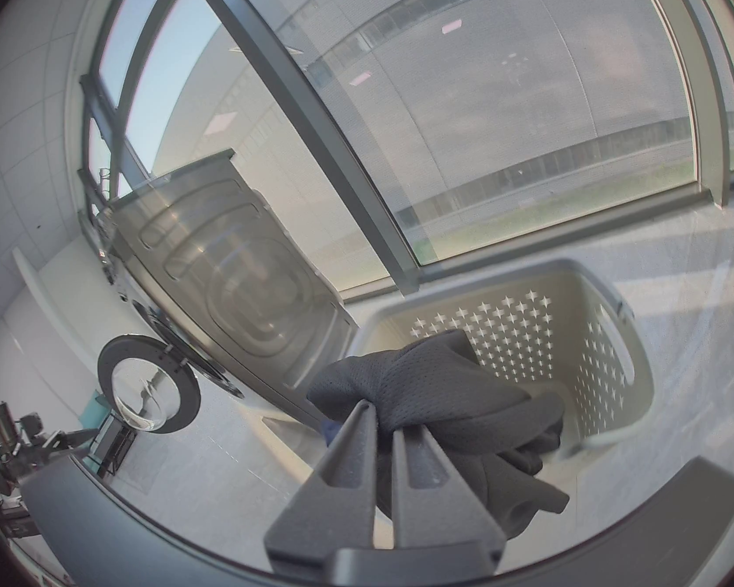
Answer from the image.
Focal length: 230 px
### What's the as-the-crow-flies distance from the spot at x=276, y=456 to the spot at x=242, y=221 in centimetres?
80.9 cm

### In the actual world, the spot at x=246, y=259 is how far from the spot at x=235, y=393 in centimetres?
49.5 cm

### Depth-wise, which is further back, the spot at x=246, y=259 or the spot at x=463, y=254?
the spot at x=463, y=254

### For the spot at x=242, y=221 and the spot at x=235, y=393, whose distance to the camera is larger?
the spot at x=235, y=393

### Tell me how far into the scene the spot at x=427, y=266 sits, measured from the camera. (Unit: centimetres)
103.0 cm

### Is the spot at x=276, y=456 farther from the camera than the spot at x=363, y=343, or is it the other way around?
the spot at x=276, y=456

